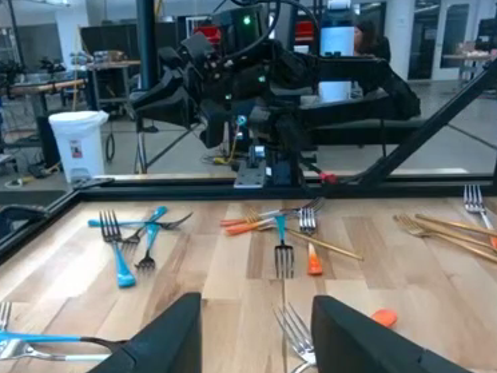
### Which way is the handle located at (124, 274) from the gripper, left or right?
Left.

### How far ahead of the fingertips, along the approach axis, is the handle located at (124, 274)?
36.1 centimetres.

